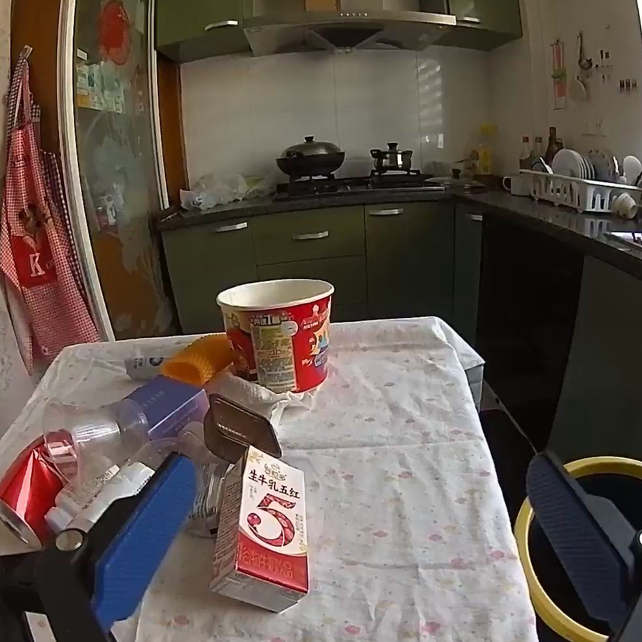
1. A card covers exactly one half of the image, left or right. Which half must it be if the part of the blue box at (167, 404) is showing?
a: left b: right
b: right
2. To get the blue box at (167, 404) out of the picture by the shortest sideways route, do I slide it left or right?
a: left b: right
a: left
